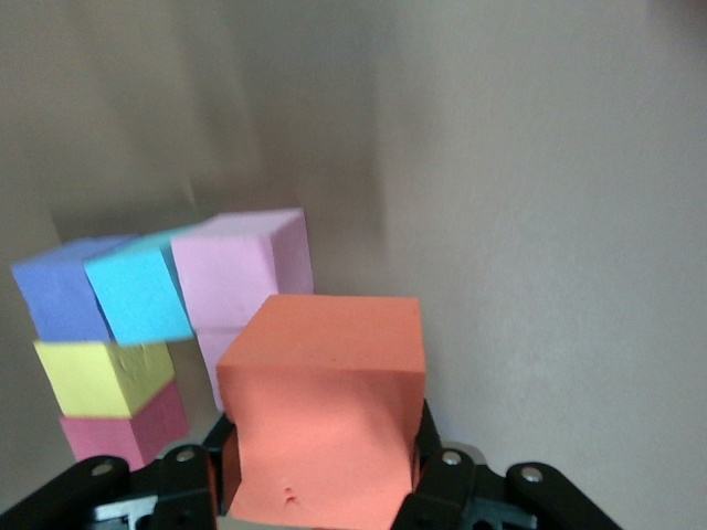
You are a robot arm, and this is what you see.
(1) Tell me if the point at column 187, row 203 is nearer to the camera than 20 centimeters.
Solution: no
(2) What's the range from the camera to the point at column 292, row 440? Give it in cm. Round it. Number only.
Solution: 13
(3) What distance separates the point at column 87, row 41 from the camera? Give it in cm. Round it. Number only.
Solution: 28
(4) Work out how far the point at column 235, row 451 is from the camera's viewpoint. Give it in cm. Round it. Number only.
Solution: 14
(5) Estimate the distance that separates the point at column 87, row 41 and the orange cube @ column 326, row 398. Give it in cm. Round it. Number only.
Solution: 29
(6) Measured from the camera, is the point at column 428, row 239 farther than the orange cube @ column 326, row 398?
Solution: yes
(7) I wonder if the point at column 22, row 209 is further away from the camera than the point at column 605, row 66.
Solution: yes
